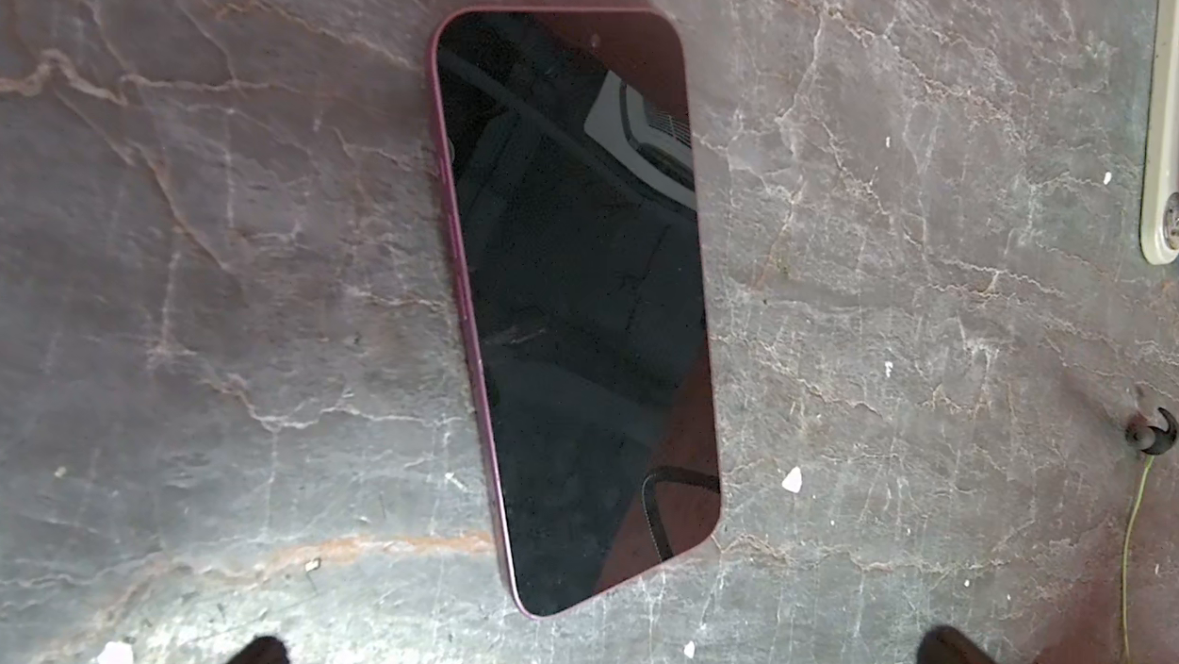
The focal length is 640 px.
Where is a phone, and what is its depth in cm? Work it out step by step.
Location: (564, 128)
Opposite edges: (551, 8), (604, 590)
Apparent span = sqrt((604 - 551)^2 + (590 - 8)^2) = 584 px
Physical span ≈ 14.4 cm
Distance from the camera = focal length * physical span / apparent span = 640 * 14.4 / 584 = 15.8 cm
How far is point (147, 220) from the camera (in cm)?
12.6
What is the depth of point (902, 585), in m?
0.257
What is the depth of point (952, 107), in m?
0.252
